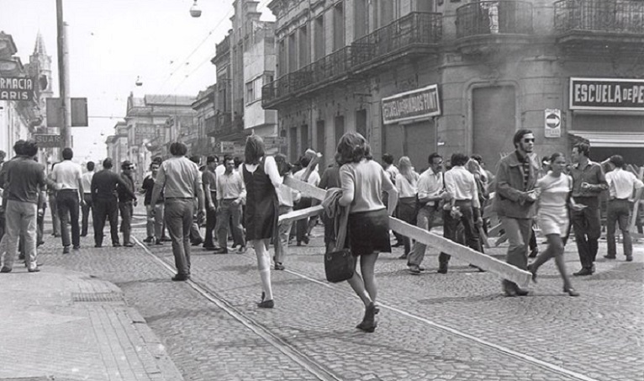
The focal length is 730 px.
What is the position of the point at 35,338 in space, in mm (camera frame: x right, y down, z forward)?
(-2359, 1219, 6020)

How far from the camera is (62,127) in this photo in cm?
2042

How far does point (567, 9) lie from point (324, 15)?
48.2 ft

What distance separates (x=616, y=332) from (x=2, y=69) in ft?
71.5

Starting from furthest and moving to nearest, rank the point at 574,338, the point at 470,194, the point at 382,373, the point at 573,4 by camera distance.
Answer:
the point at 573,4 > the point at 470,194 > the point at 574,338 > the point at 382,373

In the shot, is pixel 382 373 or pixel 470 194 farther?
pixel 470 194

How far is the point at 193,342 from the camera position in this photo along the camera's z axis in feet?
19.9

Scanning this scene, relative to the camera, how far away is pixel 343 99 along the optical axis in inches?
1193

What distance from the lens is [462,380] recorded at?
4.77 meters

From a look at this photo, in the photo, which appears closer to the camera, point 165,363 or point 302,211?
point 165,363

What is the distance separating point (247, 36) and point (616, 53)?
3043cm

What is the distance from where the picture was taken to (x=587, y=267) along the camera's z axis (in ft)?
33.3

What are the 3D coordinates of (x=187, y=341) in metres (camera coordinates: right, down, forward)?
(-1.12, 1.27, 6.11)

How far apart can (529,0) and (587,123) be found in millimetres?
3973

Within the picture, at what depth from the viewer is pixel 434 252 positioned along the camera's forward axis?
44.5 feet

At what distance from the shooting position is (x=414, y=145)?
82.0ft

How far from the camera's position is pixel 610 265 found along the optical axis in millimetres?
11320

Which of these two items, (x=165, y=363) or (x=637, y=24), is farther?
(x=637, y=24)

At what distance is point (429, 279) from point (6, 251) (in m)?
6.00

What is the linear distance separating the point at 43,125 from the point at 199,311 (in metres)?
52.6

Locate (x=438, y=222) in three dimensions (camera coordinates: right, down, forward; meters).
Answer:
(3.09, 0.85, 19.36)

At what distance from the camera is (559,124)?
20.9 meters

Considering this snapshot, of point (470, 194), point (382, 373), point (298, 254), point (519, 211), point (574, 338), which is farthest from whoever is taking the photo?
point (298, 254)
